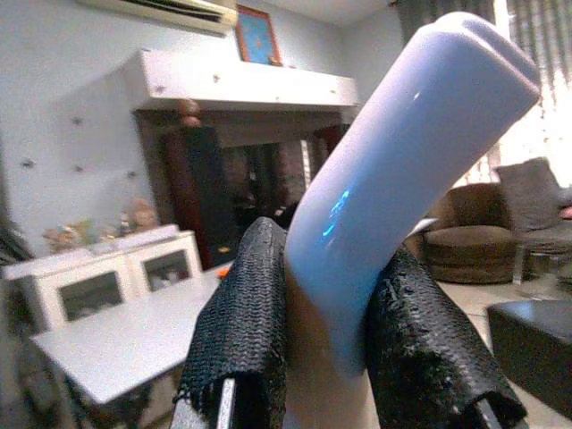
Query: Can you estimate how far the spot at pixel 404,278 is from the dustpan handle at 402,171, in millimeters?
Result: 20 millimeters
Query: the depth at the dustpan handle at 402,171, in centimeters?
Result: 6.7 centimeters
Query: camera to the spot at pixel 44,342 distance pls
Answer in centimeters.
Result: 100.5 centimeters
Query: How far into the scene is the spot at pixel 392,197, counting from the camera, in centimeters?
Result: 6.8 centimeters
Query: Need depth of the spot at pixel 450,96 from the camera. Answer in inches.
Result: 2.5 inches
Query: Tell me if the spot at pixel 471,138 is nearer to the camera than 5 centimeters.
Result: No
